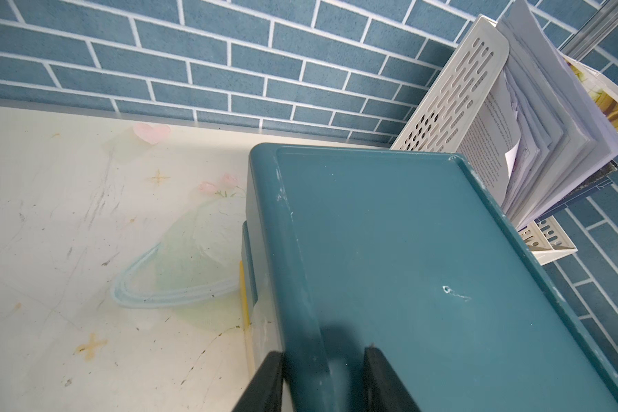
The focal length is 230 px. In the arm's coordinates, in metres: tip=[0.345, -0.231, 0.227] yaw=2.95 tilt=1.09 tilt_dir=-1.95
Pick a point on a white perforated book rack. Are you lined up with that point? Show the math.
White perforated book rack: at (439, 122)
Spot straight below the gripper: (324, 350)
Error right in the image ≈ 0.222 m
Error up in the image ≈ 0.322 m
Image right, in the arm's axes = (cos(yaw), sin(yaw)) = (cos(2.95), sin(2.95)) = (-0.982, 0.190)
Image up, in the arm's axes = (-sin(yaw), cos(yaw)) = (-0.190, -0.982)
Move = error right × image right + error up × image up = 0.222 × (-0.982, 0.190) + 0.322 × (-0.190, -0.982) = (-0.279, -0.274) m
New position = tip + move = (0.345, -0.231) + (-0.279, -0.274) = (0.066, -0.505) m
Length of the move = √((-0.279)² + (-0.274)²) = 0.391 m
Lined up (within 0.02 m)? 0.391 ≥ 0.02, so no
